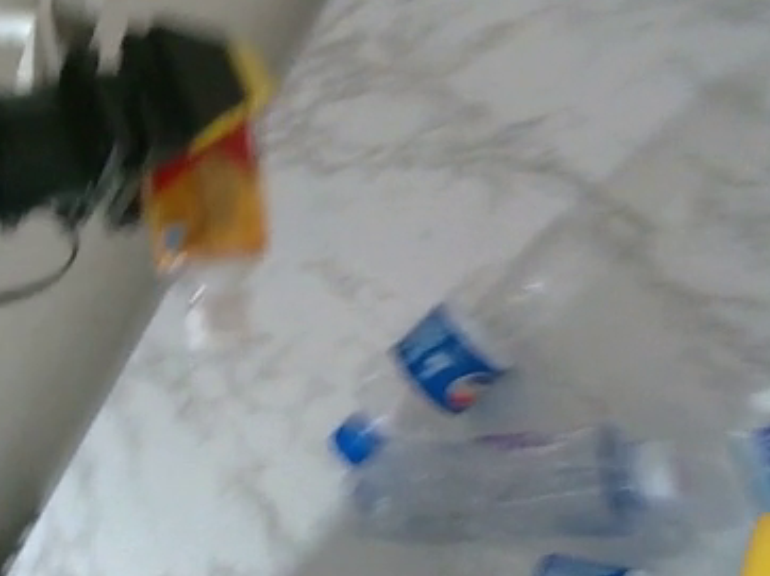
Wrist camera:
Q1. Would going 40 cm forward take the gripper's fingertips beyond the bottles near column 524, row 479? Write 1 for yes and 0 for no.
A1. 1

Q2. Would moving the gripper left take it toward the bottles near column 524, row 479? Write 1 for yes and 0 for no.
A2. 0

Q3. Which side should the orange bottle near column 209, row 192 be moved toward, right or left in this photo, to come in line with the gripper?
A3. right

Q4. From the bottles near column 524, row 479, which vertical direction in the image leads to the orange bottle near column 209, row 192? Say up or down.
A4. up

